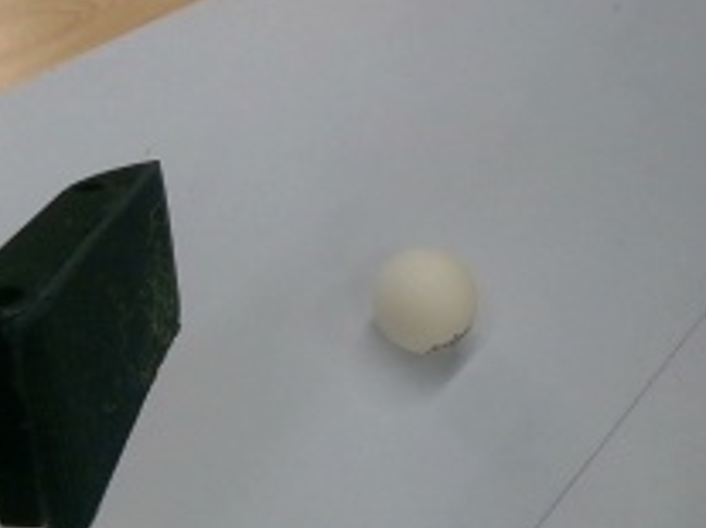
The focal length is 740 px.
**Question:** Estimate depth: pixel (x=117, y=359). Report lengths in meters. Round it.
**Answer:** Roughly 0.09 m from the viewpoint.

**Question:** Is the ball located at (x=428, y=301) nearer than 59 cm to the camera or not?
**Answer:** Yes

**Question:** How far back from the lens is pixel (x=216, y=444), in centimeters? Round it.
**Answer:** It's 26 cm away.

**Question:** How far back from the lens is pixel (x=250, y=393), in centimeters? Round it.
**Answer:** 27 cm or so.

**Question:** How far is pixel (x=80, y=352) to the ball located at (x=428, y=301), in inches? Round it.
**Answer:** Just about 8 in.

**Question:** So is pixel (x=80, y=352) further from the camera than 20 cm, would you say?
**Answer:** No

